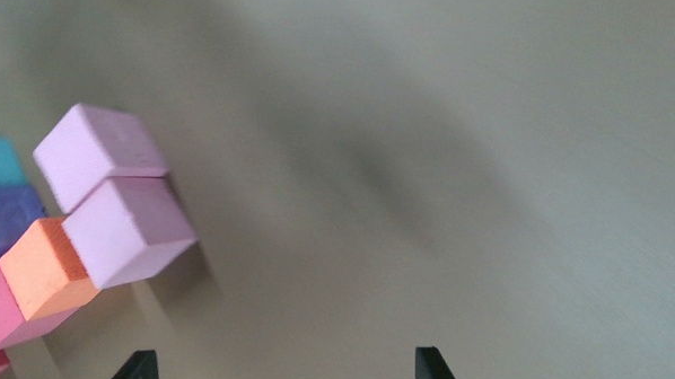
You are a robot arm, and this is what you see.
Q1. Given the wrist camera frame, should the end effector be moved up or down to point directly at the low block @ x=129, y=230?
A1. up

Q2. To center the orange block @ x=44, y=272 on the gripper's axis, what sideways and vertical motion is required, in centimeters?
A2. left 20.2 cm / down 2.1 cm

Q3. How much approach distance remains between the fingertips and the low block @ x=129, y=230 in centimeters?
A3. ~15.2 cm

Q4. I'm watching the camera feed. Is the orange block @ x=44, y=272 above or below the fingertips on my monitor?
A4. above

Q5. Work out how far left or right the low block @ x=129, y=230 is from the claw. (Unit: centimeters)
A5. left 12.2 cm

